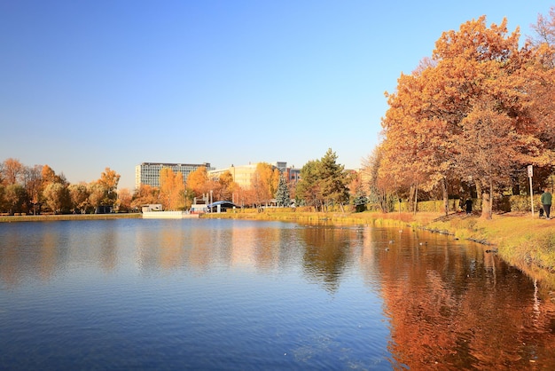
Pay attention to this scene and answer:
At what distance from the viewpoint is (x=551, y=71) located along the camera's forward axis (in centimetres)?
3747

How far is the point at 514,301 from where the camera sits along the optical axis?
53.6 ft

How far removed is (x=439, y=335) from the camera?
41.8 ft

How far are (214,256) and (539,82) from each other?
3204cm

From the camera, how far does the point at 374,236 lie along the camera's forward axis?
44.6 meters

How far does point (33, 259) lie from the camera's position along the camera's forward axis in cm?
3056

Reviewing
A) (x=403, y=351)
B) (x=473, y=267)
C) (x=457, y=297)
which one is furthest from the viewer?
(x=473, y=267)

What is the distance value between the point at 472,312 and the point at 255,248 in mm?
22597

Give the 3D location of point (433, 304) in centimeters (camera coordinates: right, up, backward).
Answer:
(580, -444, -1630)

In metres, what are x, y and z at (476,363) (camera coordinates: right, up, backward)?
(4.81, -4.29, -10.56)

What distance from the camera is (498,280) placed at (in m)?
20.3

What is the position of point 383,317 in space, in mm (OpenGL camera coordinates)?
(3601, -4474, -14867)

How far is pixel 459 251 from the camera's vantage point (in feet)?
99.1

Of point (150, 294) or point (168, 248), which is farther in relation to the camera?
point (168, 248)

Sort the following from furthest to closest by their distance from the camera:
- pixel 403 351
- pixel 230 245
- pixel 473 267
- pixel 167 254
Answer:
pixel 230 245 > pixel 167 254 > pixel 473 267 > pixel 403 351

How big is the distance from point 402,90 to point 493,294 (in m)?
29.1

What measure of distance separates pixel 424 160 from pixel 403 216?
20866mm

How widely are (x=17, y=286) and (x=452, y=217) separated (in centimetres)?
4206

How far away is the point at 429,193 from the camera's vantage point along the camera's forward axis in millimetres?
69000

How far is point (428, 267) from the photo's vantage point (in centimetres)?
2444

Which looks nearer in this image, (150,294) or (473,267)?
(150,294)

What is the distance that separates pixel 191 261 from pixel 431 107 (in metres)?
25.4

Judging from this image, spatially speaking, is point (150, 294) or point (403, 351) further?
point (150, 294)
